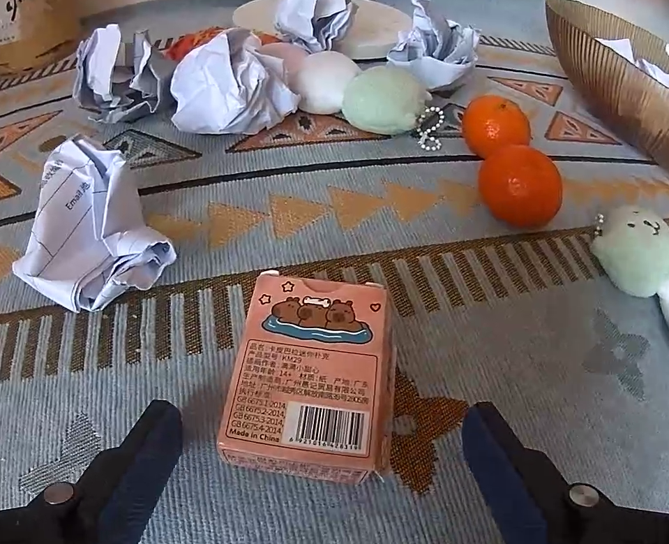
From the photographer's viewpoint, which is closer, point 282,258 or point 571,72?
point 282,258

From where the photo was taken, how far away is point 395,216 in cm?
18.3

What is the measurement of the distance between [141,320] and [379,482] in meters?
0.095

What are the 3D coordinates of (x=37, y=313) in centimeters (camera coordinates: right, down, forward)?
(-11.3, 1.5, 13.4)

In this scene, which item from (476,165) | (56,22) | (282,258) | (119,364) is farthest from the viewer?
(56,22)

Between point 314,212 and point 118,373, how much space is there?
0.101m

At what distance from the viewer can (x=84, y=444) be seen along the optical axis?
0.107m

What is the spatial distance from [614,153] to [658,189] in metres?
0.042

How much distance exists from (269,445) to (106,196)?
106 millimetres

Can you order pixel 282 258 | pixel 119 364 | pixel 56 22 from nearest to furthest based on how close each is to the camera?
pixel 119 364 < pixel 282 258 < pixel 56 22

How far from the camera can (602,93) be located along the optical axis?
23.6 cm

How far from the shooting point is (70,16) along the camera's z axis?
10.87 inches

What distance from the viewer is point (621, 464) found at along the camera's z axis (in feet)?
0.384

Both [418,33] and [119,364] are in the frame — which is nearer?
[119,364]

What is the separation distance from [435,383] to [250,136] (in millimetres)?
154

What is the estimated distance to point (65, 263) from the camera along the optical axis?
129 millimetres

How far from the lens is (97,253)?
5.42 inches

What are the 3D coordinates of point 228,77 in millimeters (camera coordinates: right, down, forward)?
(-46, -87, 173)

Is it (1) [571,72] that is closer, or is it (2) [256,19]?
(1) [571,72]

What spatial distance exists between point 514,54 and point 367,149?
0.860ft

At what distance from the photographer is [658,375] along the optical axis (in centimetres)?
14.1

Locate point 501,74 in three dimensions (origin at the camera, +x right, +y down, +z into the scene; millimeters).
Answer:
(140, -166, 314)

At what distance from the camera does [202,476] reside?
0.354ft
